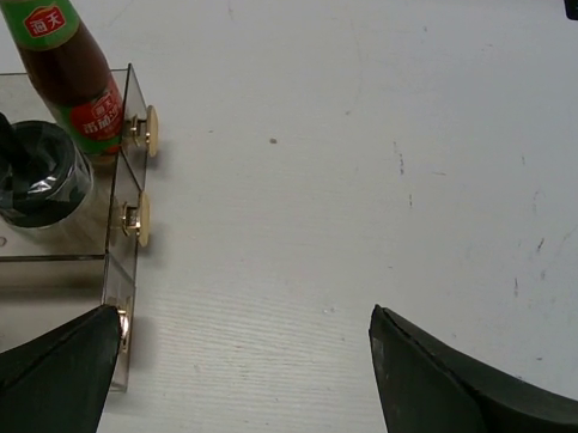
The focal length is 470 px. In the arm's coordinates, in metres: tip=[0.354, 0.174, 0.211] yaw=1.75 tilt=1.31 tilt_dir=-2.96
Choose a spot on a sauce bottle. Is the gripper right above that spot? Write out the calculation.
Sauce bottle: pixel (65, 62)
Spot straight below the gripper: (262, 403)
Gap right in the picture ≈ -0.120 m
Gap up in the picture ≈ 0.188 m
Picture right, in the arm's axes = (cos(yaw), sin(yaw)) = (cos(1.75), sin(1.75)) = (-0.178, 0.984)
Picture up, in the arm's axes = (-sin(yaw), cos(yaw)) = (-0.984, -0.178)
Move = gap right × picture right + gap up × picture up = -0.120 × (-0.178, 0.984) + 0.188 × (-0.984, -0.178) = (-0.164, -0.152) m
Target = tip + move = (0.354, 0.174) + (-0.164, -0.152) = (0.190, 0.022) m
Distance to move = √((-0.164)² + (-0.152)²) = 0.224 m
Lined up (within 0.02 m)? 0.224 ≥ 0.02, so no
